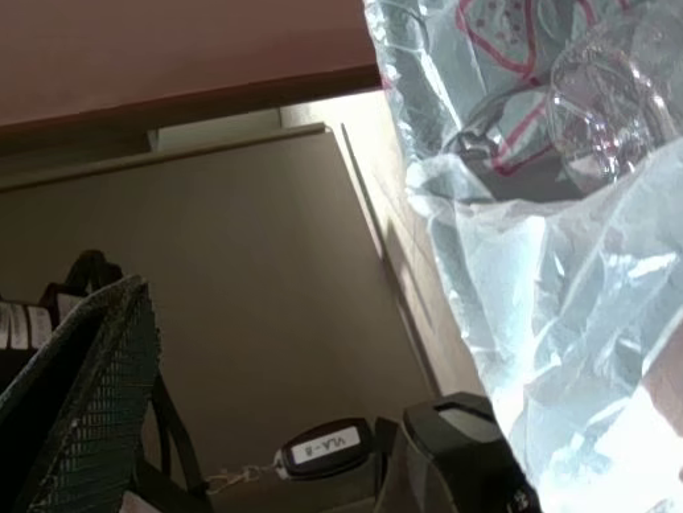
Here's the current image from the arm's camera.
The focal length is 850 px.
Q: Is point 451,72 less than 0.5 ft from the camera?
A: no
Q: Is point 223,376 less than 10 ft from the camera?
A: yes
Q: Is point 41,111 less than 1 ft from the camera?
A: no
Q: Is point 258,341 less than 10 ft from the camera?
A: yes
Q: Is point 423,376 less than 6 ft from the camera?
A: yes
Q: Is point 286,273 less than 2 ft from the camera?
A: no
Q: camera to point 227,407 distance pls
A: Roughly 4.3 ft from the viewpoint.
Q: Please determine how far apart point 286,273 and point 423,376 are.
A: Approximately 0.9 ft.
